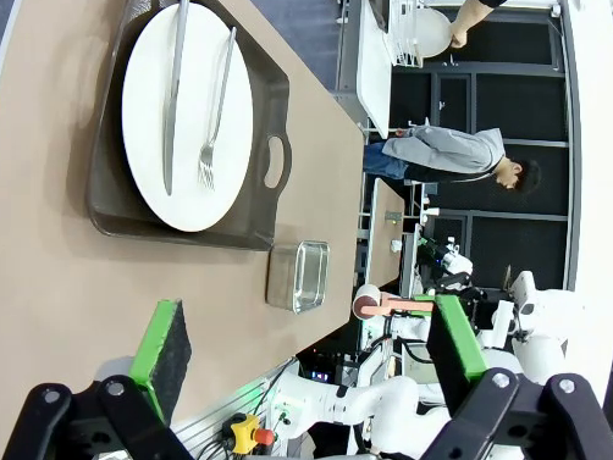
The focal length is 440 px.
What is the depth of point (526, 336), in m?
0.71
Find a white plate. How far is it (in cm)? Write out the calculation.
Pixel: (194, 209)
Endpoints: (187, 17), (187, 231)
Span in pixels = 231 - 17 = 214 px
Real span ≈ 23.7 cm
Depth = focal length · real span / span in pixels = 440 · 23.7 / 214 = 48.7 cm
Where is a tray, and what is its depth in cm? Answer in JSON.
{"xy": [117, 210], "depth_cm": 39.9}
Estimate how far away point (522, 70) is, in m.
4.11
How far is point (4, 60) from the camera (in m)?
0.27
